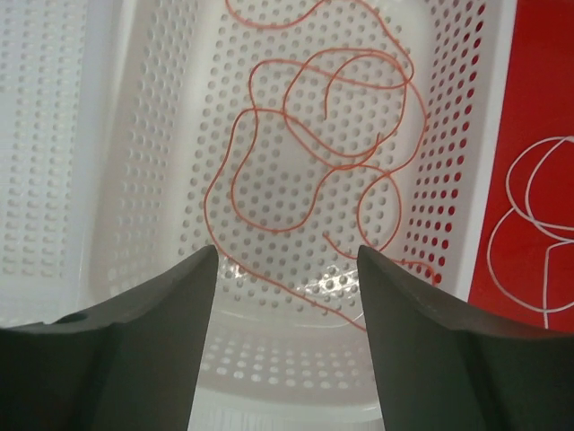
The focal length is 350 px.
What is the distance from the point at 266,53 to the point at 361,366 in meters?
0.263

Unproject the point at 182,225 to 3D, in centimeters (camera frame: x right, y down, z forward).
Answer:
(-8.9, 0.5, 29.3)

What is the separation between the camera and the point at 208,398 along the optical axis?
0.693 ft

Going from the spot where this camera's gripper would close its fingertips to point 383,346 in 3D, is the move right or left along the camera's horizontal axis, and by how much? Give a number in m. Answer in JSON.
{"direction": "right", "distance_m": 0.032}

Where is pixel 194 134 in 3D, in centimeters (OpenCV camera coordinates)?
(-7.9, -7.2, 29.4)

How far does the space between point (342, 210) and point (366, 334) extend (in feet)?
0.345

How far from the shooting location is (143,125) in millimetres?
244

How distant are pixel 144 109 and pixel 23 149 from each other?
0.434 ft

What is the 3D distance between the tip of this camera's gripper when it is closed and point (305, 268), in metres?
0.148

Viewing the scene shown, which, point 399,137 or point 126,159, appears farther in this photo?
point 399,137

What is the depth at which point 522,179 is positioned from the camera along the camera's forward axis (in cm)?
29.9

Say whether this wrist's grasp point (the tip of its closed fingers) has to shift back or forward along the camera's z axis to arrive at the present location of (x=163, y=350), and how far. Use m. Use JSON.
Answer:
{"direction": "back", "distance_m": 0.059}

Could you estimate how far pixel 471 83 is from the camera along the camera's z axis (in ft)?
0.781

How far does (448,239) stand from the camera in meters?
0.233

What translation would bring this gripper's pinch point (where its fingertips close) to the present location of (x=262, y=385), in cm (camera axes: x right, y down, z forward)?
(-1.5, 8.9, 7.5)

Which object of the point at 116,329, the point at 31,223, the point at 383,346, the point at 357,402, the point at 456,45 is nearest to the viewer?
the point at 116,329

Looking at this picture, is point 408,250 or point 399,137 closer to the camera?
point 408,250

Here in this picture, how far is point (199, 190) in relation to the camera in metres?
0.295

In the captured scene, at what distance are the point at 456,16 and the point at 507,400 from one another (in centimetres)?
29.4

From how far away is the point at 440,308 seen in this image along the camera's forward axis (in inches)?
3.33

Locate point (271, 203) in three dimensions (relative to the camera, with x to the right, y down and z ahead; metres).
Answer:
(-0.014, -0.014, 0.296)

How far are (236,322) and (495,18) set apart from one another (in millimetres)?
287

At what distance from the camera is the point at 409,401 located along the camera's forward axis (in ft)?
0.290

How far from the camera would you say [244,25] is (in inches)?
11.73

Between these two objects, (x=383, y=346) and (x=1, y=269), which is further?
(x=1, y=269)

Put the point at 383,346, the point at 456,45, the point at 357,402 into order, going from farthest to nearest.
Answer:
the point at 456,45
the point at 357,402
the point at 383,346

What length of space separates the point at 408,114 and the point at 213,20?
0.606ft
